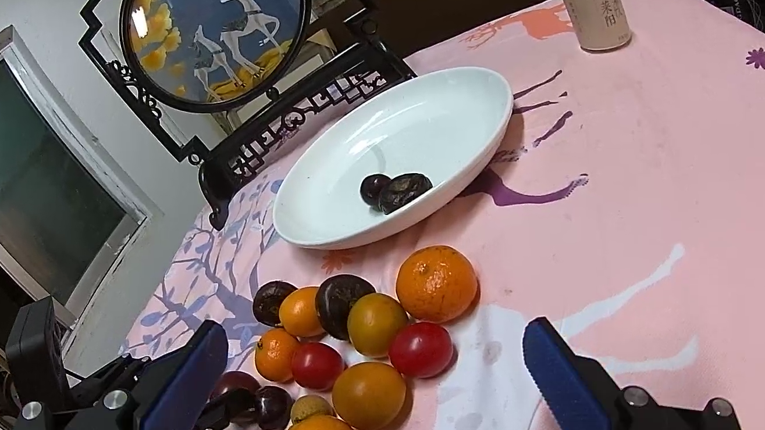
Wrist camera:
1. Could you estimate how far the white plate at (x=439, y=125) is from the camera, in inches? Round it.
14 in.
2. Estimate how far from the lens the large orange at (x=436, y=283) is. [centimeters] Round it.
18 cm or so.
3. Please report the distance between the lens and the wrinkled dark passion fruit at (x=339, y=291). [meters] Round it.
That's 0.22 m.
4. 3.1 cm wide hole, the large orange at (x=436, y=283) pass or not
No.
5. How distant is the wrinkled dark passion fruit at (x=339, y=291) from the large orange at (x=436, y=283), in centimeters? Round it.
roughly 6 cm
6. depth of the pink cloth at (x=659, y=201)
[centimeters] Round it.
Close to 16 cm.
